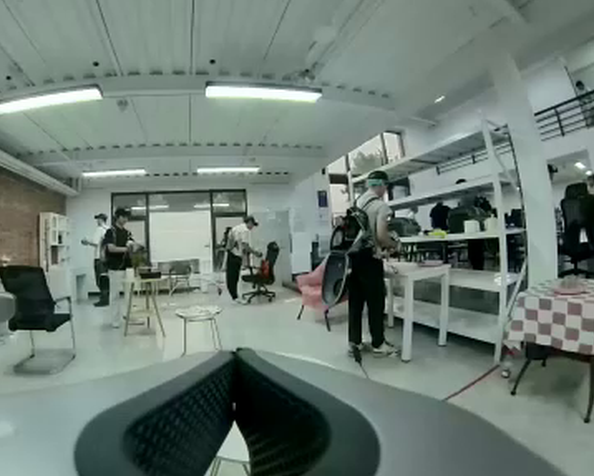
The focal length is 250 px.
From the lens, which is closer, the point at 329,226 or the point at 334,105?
the point at 334,105

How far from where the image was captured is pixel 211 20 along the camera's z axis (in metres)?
1.556

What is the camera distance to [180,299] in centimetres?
444.1

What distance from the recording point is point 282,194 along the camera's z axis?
18.851 ft

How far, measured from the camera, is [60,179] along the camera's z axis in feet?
12.538

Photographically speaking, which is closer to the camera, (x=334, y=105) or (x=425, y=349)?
(x=425, y=349)

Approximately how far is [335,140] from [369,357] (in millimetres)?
3656

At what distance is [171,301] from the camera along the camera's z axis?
4.280 m

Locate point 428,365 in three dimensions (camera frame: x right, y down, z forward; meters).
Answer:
(1.107, 1.026, 1.916)

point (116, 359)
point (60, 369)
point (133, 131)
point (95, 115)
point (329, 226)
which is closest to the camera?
point (60, 369)

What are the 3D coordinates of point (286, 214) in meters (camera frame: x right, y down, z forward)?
(-0.235, -0.531, 5.749)

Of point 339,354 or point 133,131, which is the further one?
point 133,131

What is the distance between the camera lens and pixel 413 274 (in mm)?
2102

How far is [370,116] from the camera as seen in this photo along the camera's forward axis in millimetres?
3661

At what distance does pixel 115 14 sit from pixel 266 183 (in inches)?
178.41

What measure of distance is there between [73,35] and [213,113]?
1.956 m

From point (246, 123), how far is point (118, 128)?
1.897 meters

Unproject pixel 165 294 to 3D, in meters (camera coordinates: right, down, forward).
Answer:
(-2.710, 1.226, 4.708)

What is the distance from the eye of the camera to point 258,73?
7.818 feet

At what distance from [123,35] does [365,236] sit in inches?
104.93

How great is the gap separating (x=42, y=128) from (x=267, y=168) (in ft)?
13.897

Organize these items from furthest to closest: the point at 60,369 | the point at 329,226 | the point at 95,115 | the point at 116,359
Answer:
the point at 329,226 > the point at 95,115 > the point at 116,359 > the point at 60,369

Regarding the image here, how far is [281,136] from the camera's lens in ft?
13.392
